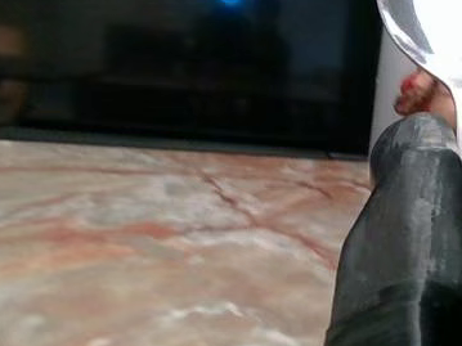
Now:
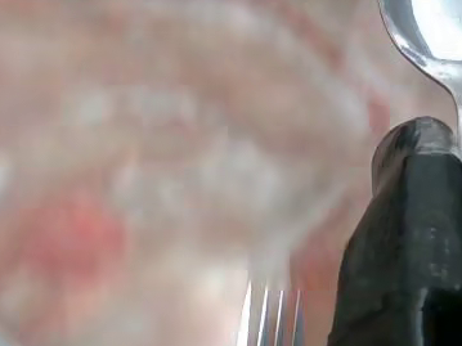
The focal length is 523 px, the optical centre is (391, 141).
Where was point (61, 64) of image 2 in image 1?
[148, 291]
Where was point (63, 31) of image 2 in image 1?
[147, 269]
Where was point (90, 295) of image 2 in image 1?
out of view
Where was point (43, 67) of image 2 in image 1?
[137, 295]
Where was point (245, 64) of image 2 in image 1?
[270, 274]
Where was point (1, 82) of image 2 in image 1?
[114, 308]
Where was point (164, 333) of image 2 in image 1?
out of view
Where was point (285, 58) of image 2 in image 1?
[298, 266]
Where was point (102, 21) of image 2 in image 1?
[170, 259]
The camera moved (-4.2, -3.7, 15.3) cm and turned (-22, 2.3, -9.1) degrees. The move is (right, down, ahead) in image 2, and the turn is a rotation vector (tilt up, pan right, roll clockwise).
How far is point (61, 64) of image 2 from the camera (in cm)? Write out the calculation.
In image 1: (148, 291)
Lens distortion: small
Without the rotation = (148, 291) rotated by (22, -2.3, 9.1) degrees = (122, 46)
Shift in x = 122 - 61 = 61 px
Pixels from centre = 122 - 391 = -269 px
Depth = (focal length * move right - pixels from centre * move ahead) / shift = (523 * (-4.2) - (-269) * 15.3) / 61 = (-2196.6 - (-4115.7)) / 61 = 1919.1 / 61 = 31.5 cm
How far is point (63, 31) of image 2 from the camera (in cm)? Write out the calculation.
In image 1: (147, 269)
Lens distortion: small
Without the rotation = (147, 269) rotated by (22, -2.3, 9.1) degrees = (121, 24)
Shift in x = 121 - 63 = 58 px
Pixels from centre = 121 - 391 = -270 px
Depth = (focal length * move right - pixels from centre * move ahead) / shift = (523 * (-4.2) - (-270) * 15.3) / 58 = (-2196.6 - (-4131)) / 58 = 1934.4 / 58 = 33.4 cm
